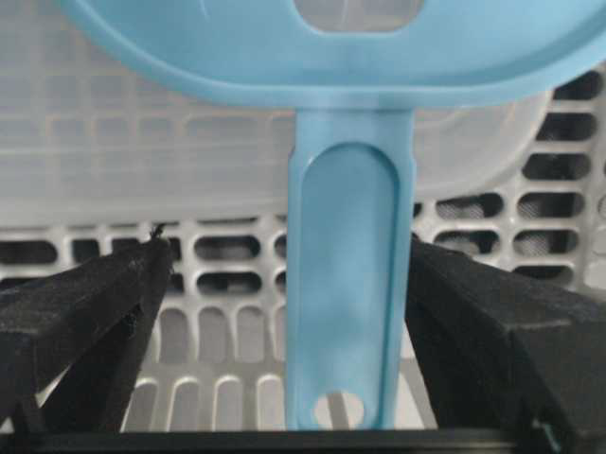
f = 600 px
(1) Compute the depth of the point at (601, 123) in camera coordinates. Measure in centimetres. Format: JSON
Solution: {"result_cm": 20.2}
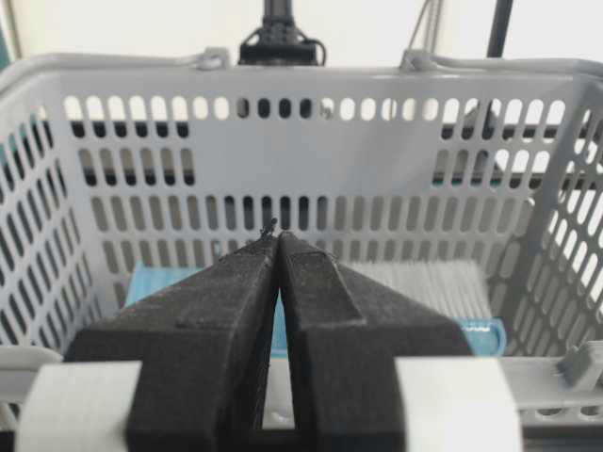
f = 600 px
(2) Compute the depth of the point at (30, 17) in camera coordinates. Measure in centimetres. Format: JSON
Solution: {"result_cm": 99.0}
